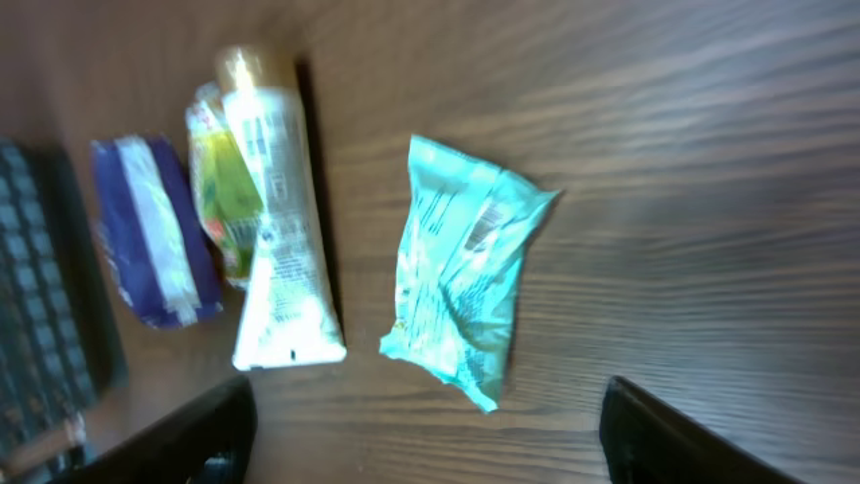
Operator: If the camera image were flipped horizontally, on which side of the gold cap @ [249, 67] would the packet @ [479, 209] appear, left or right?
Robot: left
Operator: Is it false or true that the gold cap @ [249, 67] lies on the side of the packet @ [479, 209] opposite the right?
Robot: true
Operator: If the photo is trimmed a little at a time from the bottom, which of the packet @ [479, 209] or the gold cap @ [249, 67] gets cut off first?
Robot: the packet
